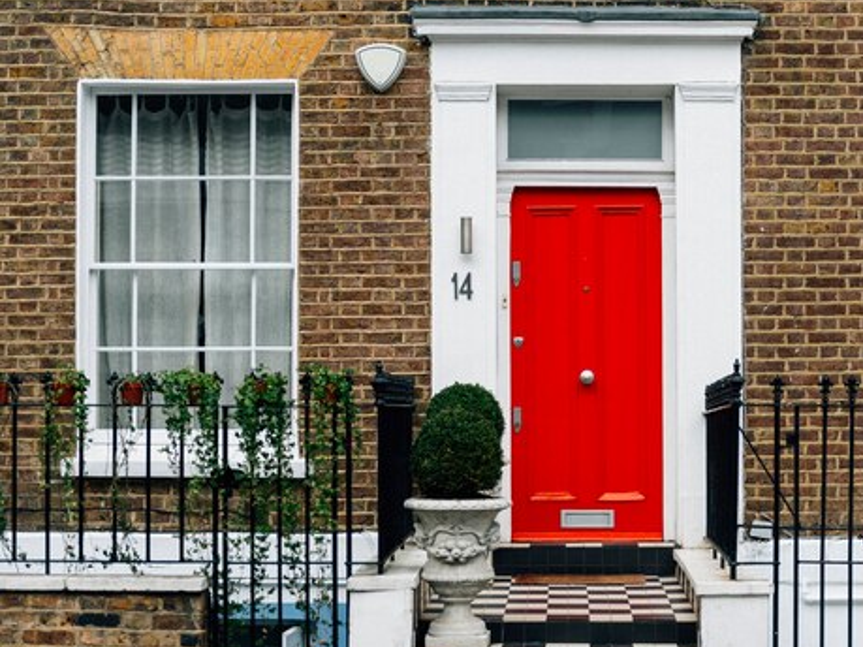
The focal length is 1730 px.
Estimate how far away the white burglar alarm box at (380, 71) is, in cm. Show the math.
Opposite edges: (355, 60), (406, 60)
Actual size ≈ 31.1 cm
Size in pixels = 406 − 355 = 51 px
Depth = focal length × actual size / size in pixels = 1730 × 31.1 / 51 = 1055.0 cm
